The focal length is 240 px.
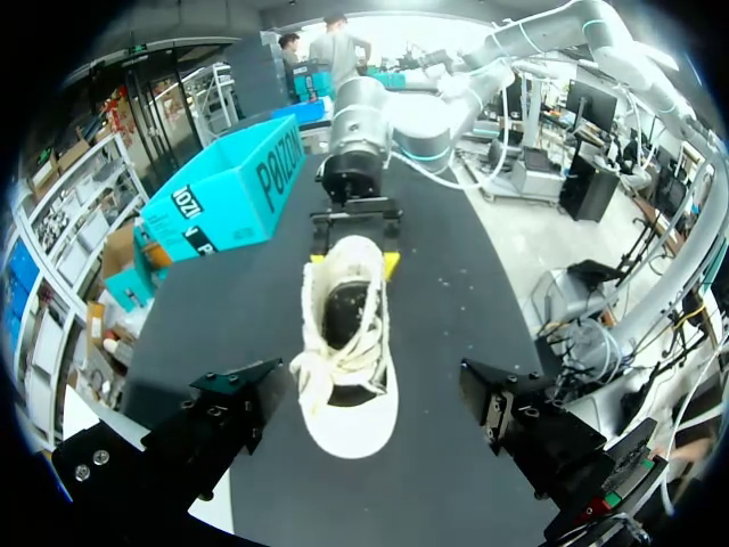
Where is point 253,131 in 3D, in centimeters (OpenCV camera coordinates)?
(-35.6, -45.0, 56.3)

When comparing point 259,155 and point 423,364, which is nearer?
point 423,364

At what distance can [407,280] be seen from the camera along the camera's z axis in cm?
33.4

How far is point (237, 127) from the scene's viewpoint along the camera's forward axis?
47.39 inches

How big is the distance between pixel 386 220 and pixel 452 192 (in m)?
0.25

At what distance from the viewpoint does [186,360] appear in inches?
10.60

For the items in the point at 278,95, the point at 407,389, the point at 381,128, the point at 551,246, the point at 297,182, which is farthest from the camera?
the point at 551,246

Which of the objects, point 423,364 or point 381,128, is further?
point 381,128

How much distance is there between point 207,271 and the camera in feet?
1.26

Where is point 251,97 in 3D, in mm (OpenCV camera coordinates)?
(-842, -1284, 1166)

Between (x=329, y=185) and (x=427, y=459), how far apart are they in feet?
1.10

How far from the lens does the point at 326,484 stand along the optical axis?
17.6 cm

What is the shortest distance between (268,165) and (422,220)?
1.044 ft

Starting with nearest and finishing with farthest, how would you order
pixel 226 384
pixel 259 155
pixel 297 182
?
pixel 226 384 → pixel 259 155 → pixel 297 182

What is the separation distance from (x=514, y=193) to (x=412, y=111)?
69.16 inches

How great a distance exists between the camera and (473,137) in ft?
8.40

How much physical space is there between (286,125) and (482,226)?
52.2 centimetres

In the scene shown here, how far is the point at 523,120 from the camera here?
4.631 feet

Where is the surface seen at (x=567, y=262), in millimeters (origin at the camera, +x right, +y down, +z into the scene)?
(1380, -124, 1273)

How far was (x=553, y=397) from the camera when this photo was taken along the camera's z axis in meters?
0.06

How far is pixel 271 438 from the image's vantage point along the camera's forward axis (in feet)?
0.69

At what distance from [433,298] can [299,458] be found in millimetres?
257

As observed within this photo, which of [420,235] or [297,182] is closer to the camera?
[420,235]
